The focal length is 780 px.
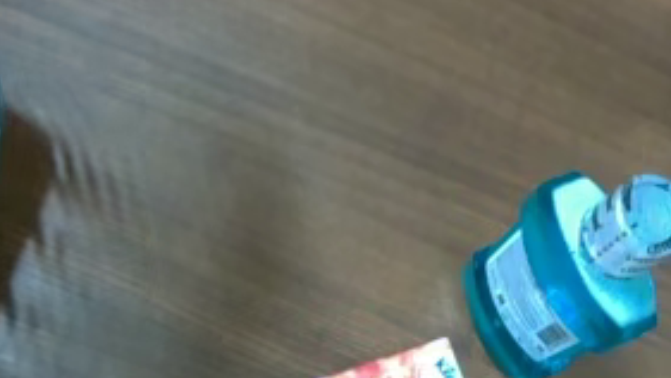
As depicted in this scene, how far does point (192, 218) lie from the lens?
42.9 cm

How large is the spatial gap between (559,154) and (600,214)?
0.202 meters

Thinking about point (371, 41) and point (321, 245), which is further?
point (371, 41)

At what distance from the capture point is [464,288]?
0.428 metres

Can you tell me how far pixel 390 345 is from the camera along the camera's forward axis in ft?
1.356

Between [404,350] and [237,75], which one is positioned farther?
[237,75]

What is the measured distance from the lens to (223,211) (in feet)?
1.418

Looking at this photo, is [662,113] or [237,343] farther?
[662,113]

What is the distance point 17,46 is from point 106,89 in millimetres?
51

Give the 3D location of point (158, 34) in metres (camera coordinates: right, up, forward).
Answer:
(-0.097, 0.086, 0.470)

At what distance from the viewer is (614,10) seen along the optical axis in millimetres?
523

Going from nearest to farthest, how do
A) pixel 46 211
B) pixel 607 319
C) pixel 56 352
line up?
pixel 607 319 < pixel 56 352 < pixel 46 211

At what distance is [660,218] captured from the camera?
0.263m

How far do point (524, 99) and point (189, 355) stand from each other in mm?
253

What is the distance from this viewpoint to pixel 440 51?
491mm

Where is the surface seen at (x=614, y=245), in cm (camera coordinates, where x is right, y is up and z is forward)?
(10.2, -2.0, 27.2)

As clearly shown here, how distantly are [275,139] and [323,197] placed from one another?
4.3 cm

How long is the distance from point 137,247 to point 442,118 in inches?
7.47

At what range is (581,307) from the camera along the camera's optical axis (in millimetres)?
301

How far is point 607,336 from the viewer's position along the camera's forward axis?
30.3cm

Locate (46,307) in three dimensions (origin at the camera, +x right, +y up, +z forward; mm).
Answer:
(-140, -60, 403)

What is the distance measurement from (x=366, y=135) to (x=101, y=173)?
14.5 centimetres

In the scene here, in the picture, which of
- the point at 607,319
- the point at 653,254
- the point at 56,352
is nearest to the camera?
the point at 653,254
